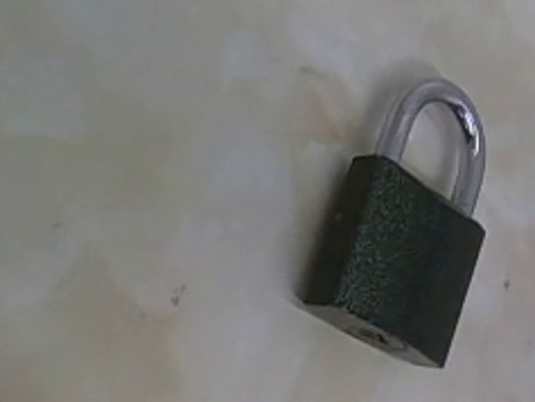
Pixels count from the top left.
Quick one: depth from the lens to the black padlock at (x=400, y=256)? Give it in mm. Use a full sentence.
The black padlock at (x=400, y=256) appears at a camera distance of 155 mm.
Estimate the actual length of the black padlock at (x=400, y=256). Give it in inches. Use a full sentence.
A ruler laid along the black padlock at (x=400, y=256) would read about 2.0 in.
